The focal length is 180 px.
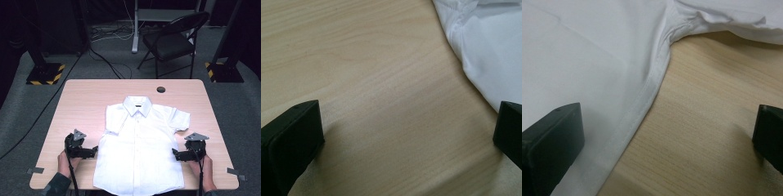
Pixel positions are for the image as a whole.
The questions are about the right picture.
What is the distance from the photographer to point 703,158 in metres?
0.094

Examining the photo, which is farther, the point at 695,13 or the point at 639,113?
the point at 695,13

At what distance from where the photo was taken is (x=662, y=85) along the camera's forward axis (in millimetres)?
114

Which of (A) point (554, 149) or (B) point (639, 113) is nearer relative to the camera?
(A) point (554, 149)

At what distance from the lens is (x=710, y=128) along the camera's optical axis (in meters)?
0.101

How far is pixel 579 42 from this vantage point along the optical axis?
0.128 m

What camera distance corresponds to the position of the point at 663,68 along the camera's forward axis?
118 millimetres

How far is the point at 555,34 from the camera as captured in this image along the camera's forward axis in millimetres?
131

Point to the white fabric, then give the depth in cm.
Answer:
(561, 61), 12.0 cm

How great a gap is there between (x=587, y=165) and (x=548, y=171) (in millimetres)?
33

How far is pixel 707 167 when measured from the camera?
0.301 ft

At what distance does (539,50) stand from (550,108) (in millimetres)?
49

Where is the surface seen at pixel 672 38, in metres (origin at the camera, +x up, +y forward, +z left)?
(0.043, 0.130, -0.015)

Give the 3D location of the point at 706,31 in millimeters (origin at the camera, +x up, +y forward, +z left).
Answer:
(48, 128, -39)

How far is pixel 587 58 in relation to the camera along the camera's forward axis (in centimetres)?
12.1

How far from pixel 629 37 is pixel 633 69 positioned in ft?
0.093

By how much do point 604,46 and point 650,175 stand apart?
9.0cm

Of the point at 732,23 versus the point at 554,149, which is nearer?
the point at 554,149
